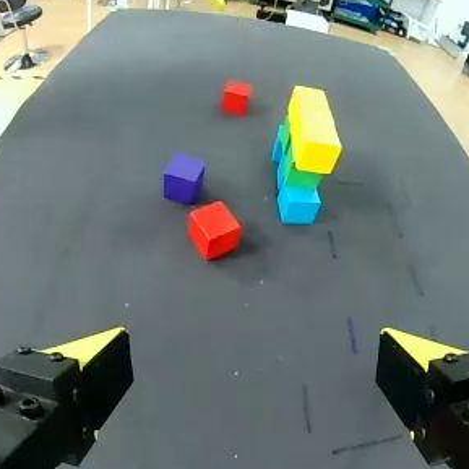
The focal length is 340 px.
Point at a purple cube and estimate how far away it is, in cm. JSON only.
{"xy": [182, 177], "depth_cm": 28.8}
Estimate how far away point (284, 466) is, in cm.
18.0
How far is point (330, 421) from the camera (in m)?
0.207
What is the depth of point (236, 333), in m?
0.240
